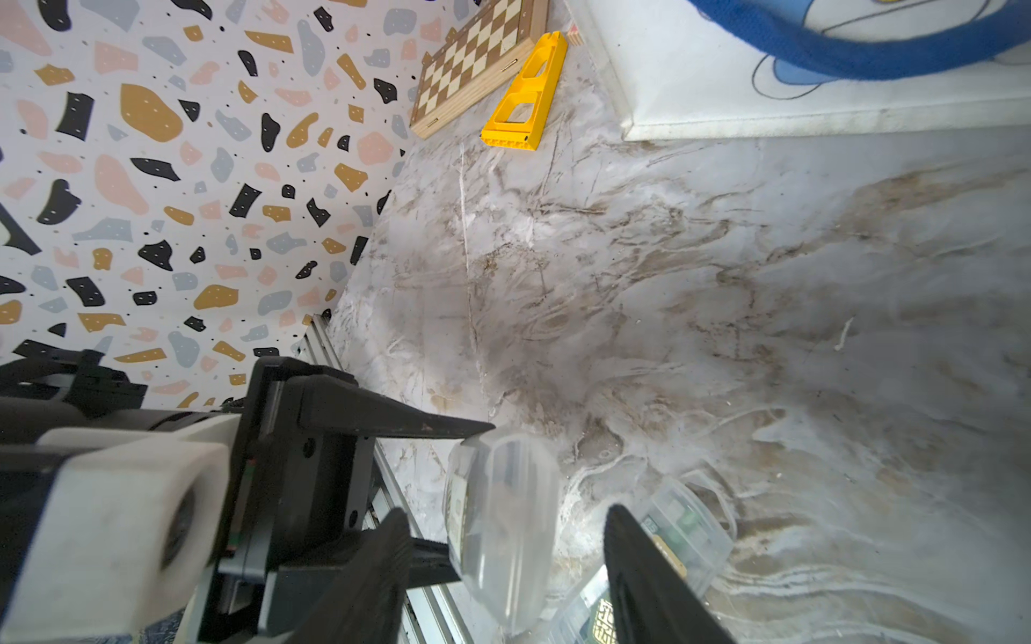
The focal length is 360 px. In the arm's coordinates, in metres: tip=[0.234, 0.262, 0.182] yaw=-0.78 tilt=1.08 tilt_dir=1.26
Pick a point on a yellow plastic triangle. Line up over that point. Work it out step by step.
Yellow plastic triangle: pixel (535, 81)
Spot straight below the gripper: (692, 516)
Error right in the picture: about -0.078 m
Error up in the picture: about 0.407 m
Picture right, in the arm's axes = (cos(yaw), sin(yaw)) = (cos(-0.78), sin(-0.78)) = (0.711, -0.703)
Picture up, in the arm's axes = (-sin(yaw), cos(yaw)) = (0.703, 0.711)
Move = error right * picture right + error up * picture up = -0.078 * (0.711, -0.703) + 0.407 * (0.703, 0.711) = (0.231, 0.344) m
Goal = tip + move = (0.234, 0.262) + (0.231, 0.344) = (0.465, 0.606) m
Length of the move = sqrt(0.231^2 + 0.344^2) = 0.414 m
Lined up before moving (within 0.02 m)? 0.414 >= 0.02, so no
